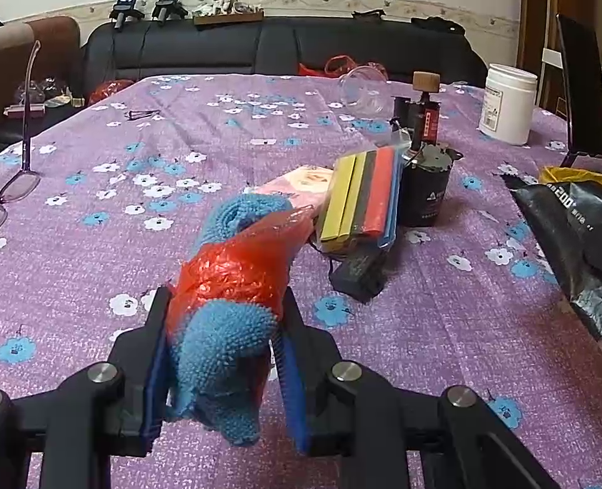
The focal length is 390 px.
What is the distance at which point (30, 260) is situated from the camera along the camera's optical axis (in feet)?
0.725

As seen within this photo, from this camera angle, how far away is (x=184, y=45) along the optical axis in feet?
4.557

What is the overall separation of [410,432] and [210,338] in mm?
51

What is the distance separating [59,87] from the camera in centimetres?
134.1

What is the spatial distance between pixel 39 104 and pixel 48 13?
0.778 metres

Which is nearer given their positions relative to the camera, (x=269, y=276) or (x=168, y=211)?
(x=269, y=276)

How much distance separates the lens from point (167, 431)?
0.146 m

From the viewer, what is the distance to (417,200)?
0.959ft

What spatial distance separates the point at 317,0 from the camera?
1.532m

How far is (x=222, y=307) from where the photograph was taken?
9.3cm

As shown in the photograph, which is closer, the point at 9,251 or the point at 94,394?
the point at 94,394

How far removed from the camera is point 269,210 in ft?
0.395

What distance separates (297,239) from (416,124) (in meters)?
0.356

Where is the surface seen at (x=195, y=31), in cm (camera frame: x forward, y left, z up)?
(139.2, 41.5, 89.3)

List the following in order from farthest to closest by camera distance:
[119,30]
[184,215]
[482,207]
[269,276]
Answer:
1. [119,30]
2. [482,207]
3. [184,215]
4. [269,276]

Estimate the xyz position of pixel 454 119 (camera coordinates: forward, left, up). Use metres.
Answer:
(0.573, -0.259, 0.192)

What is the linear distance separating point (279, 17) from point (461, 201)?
4.932ft

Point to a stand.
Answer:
(582, 89)

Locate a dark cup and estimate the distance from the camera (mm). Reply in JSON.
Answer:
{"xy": [431, 183], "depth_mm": 286}
